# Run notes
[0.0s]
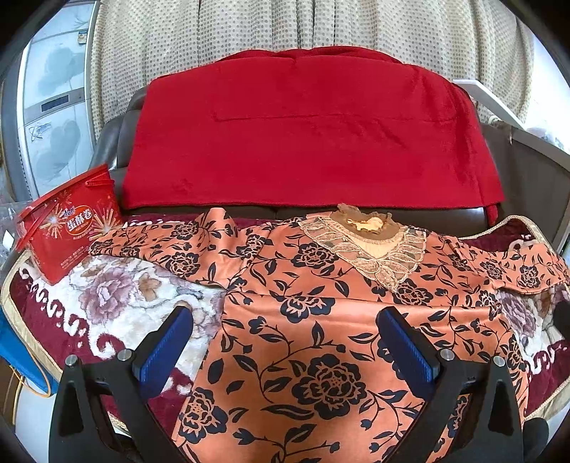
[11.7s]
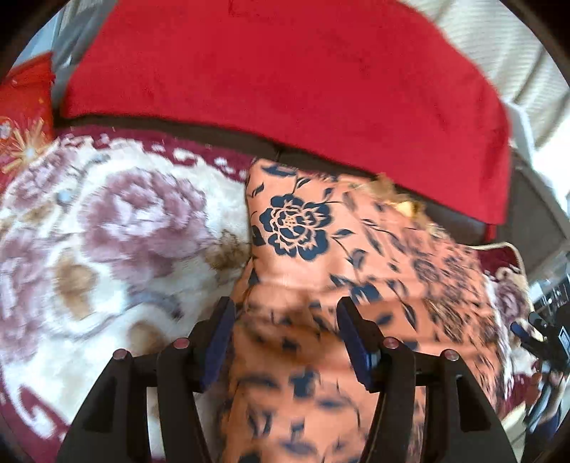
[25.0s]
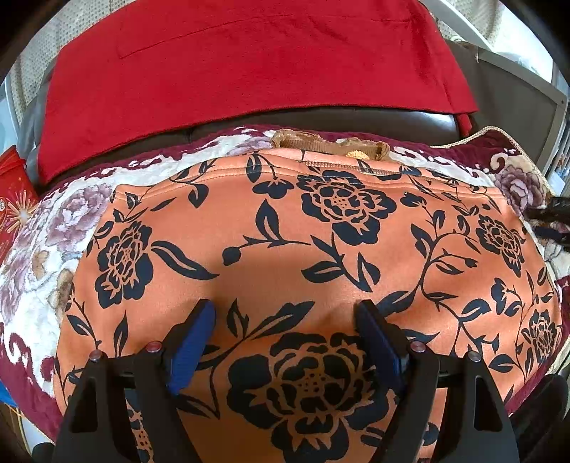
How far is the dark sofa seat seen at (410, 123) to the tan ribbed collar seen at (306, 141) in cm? 30.5 cm
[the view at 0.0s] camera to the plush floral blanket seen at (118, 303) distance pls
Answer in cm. 26.2 cm
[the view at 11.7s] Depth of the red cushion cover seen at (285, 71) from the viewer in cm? 27.0 cm
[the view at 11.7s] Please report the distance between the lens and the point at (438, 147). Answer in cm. 33.0 cm
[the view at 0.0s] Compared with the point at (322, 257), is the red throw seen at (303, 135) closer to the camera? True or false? false
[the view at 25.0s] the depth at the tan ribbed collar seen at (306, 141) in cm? 19.7 cm
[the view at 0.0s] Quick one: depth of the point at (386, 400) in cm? 15.7 cm
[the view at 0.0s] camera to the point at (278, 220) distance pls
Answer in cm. 49.0 cm
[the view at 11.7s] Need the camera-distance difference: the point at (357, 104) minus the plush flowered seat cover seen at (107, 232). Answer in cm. 15.8 cm
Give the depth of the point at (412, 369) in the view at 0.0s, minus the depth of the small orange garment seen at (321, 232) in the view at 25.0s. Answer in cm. -6.4 cm
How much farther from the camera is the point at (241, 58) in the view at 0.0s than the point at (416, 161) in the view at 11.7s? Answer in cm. 13.6 cm
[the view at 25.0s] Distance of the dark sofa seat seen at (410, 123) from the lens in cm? 33.7 cm
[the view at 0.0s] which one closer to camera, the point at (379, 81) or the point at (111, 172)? the point at (379, 81)
